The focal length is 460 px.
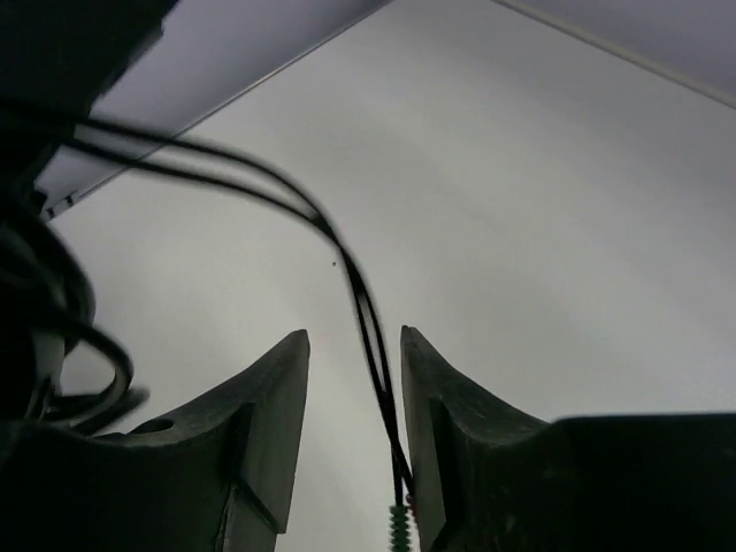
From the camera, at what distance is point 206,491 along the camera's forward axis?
0.058m

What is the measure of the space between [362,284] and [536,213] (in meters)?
0.177

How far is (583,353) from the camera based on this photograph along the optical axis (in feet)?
1.159

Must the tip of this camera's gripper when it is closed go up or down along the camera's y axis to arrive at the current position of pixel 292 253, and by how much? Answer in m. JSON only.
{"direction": "up", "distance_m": 0.046}

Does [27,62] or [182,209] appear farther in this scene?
[182,209]

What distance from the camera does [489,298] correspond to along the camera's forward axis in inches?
15.56

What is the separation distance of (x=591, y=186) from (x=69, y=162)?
2.130 ft

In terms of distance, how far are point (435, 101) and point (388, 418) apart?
37.1 centimetres

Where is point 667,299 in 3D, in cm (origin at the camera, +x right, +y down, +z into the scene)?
(23.7, 1.6, 35.8)

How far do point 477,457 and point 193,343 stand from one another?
446 millimetres

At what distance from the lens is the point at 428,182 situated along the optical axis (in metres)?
0.478

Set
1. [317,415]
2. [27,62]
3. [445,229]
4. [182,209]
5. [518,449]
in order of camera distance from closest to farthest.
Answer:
[518,449] < [27,62] < [317,415] < [445,229] < [182,209]

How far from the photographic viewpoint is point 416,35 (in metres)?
0.615

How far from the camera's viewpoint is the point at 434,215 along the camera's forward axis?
454 millimetres

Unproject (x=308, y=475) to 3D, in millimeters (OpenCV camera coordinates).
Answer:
(-48, 155, 357)

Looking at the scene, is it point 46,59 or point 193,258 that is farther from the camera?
point 193,258

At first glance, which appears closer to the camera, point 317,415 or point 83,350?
point 317,415

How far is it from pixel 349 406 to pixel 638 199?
318 millimetres

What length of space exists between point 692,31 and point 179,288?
23.61 inches

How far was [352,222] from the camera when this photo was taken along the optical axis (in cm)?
47.5

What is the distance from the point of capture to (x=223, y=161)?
57.5 cm

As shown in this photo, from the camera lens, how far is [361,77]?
0.594 metres

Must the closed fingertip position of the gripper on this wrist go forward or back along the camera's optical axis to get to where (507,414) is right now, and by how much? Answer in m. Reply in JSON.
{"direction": "back", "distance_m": 0.071}

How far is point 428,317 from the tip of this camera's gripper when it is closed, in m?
0.258

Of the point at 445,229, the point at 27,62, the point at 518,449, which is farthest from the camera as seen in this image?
the point at 445,229

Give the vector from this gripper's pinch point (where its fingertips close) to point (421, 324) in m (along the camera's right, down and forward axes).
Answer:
(0.050, 0.021, 0.250)

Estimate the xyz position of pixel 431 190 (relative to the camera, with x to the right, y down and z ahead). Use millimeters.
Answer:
(64, -92, 472)
